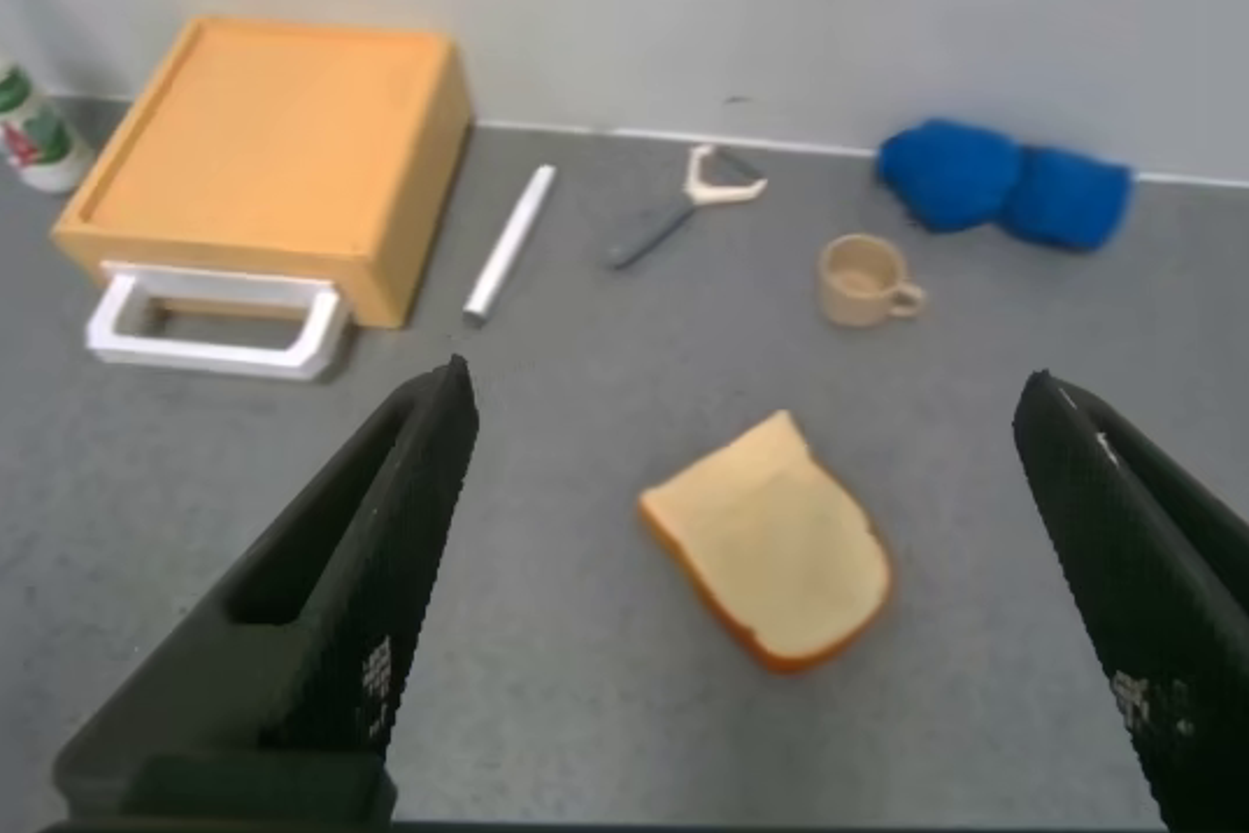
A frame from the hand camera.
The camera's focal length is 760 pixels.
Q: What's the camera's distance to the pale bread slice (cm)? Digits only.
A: 42.8
